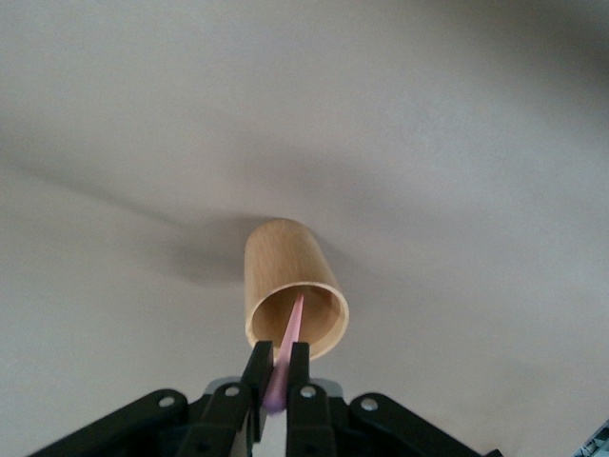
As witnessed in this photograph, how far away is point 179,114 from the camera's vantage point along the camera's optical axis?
0.331 metres

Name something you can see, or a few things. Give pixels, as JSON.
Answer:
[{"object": "wooden cup", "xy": [293, 286]}]

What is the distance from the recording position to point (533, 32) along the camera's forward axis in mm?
358

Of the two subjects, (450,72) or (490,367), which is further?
(490,367)

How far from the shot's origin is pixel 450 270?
0.456 m

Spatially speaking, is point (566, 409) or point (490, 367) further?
point (566, 409)

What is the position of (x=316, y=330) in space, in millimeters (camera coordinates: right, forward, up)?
(8, 322, -88)

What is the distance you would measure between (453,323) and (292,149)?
321mm

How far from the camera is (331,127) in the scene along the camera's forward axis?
360 mm

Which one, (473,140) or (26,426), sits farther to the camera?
(26,426)

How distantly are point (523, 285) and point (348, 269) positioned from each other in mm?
250

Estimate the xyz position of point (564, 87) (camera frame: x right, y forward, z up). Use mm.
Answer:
(274, 387, 152)

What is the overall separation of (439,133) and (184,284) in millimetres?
314

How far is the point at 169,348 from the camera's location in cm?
42.8

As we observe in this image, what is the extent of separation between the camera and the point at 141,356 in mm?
425

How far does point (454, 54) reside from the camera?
35.3cm

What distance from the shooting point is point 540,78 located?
378 mm

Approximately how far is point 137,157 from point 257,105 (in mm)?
121
